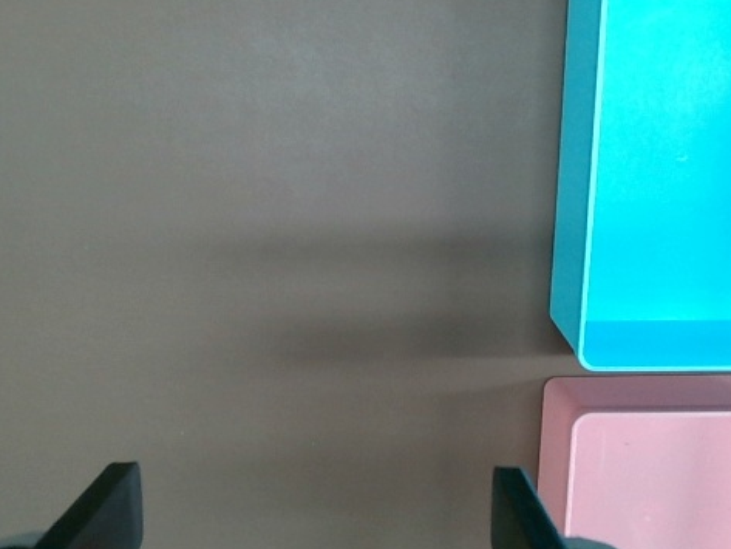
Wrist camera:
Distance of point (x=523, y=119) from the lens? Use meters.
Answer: ~0.524 m
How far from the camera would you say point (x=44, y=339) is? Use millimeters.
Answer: ~554 mm
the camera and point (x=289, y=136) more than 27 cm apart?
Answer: Yes
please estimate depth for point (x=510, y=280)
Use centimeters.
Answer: ~55.3 cm
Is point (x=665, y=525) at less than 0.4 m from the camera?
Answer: No
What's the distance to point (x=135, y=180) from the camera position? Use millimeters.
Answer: ~527 mm
